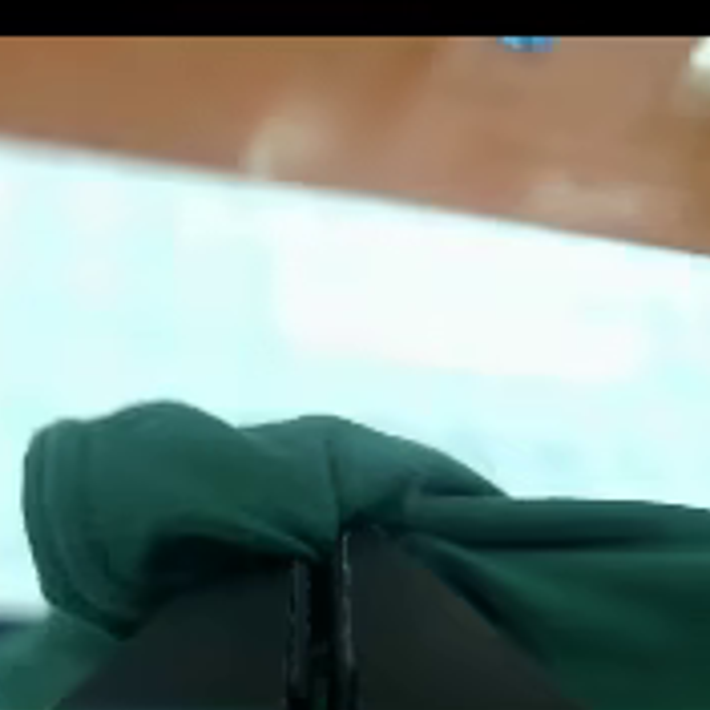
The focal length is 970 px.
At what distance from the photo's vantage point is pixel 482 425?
73.4cm

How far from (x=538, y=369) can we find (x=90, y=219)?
0.37 m

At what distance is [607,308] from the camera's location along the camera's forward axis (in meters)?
0.87

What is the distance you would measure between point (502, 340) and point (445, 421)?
4.33 inches

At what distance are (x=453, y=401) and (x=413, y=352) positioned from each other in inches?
2.01

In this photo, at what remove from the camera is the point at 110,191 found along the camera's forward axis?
0.75m

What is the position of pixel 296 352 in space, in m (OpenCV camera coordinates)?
(-0.043, -0.001, 0.719)

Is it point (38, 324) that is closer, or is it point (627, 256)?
point (38, 324)

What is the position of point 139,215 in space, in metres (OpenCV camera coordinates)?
(-0.166, -0.107, 0.748)

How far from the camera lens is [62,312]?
66.8 cm

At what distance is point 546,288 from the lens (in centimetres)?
85.6

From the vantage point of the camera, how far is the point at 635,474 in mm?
759

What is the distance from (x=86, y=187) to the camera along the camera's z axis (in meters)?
0.74

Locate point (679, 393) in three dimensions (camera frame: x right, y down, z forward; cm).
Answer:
(27.7, 3.3, 83.2)

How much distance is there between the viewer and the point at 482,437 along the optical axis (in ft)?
2.38

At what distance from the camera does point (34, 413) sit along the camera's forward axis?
0.61m

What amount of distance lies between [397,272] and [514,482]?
0.20m

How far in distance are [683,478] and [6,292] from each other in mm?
533

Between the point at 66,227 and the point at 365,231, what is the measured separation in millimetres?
245
